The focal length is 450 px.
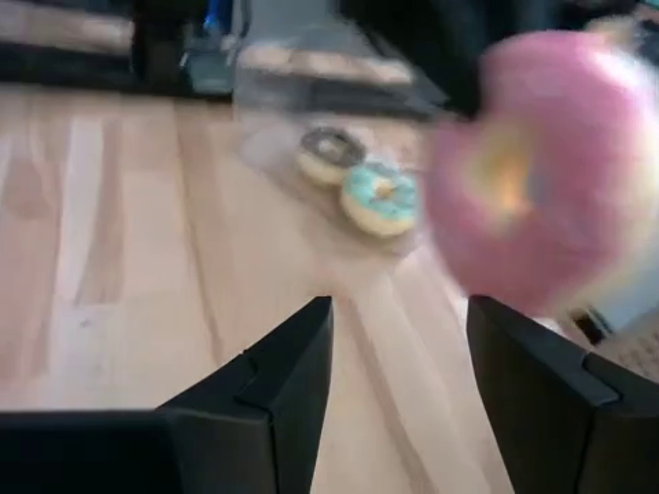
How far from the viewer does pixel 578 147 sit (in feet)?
0.336

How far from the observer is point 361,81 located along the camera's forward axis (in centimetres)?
66.5

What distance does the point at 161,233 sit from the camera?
39.3 cm

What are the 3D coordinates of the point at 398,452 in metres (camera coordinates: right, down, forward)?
(0.049, 0.143, 0.307)

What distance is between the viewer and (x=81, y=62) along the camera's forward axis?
508 mm

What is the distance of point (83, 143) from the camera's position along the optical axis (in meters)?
0.449

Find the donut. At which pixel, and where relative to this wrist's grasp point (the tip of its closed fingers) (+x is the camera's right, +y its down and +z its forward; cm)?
[556, 180], offset (3.7, -3.5, -0.1)

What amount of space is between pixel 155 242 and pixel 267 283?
0.322ft

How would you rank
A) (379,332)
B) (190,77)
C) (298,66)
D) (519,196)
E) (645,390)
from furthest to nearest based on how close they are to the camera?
(298,66) > (190,77) > (379,332) > (519,196) > (645,390)

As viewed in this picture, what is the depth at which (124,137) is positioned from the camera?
1.539 ft

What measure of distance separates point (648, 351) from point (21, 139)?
0.533 meters

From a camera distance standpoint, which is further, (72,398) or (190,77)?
(190,77)

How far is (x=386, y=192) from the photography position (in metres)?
0.453

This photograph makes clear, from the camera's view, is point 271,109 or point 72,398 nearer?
point 72,398

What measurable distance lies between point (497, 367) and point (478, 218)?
0.188 ft

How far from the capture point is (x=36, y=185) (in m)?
0.398

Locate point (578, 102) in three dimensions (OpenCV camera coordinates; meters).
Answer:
(0.061, -0.035, 0.103)

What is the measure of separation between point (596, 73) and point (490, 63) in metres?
0.034
